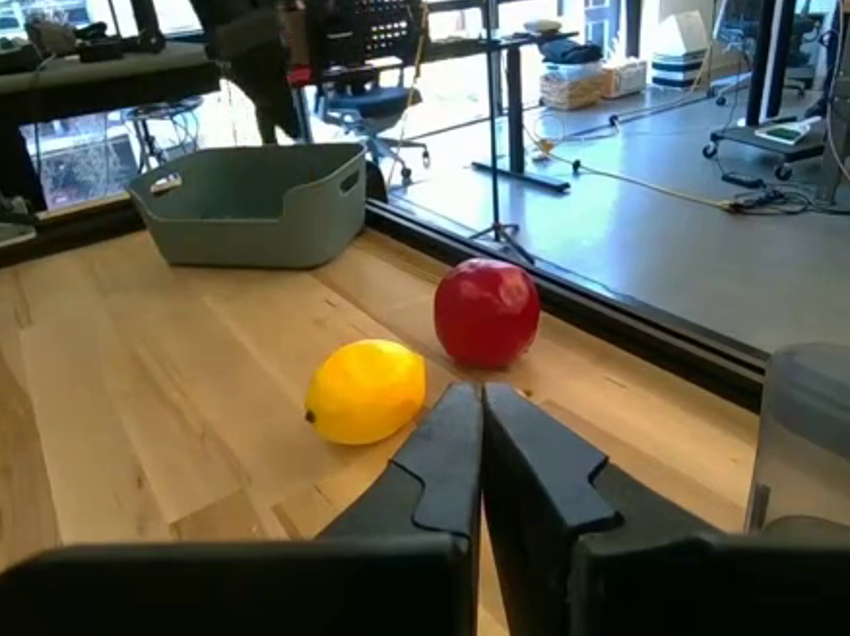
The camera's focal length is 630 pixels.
> Could you work out how far sideways the hand has to go to line up with the yellow fruit at pixel <367, 386> (cm)?
left 4.2 cm
> Is the fingertip distance to the red fruit at pixel <488, 309> shorter than 41 cm? (yes/no)
yes
> In the approach direction, what's the distance between the fingertips and the yellow fruit at pixel <367, 386> (cm)?
18.6 cm
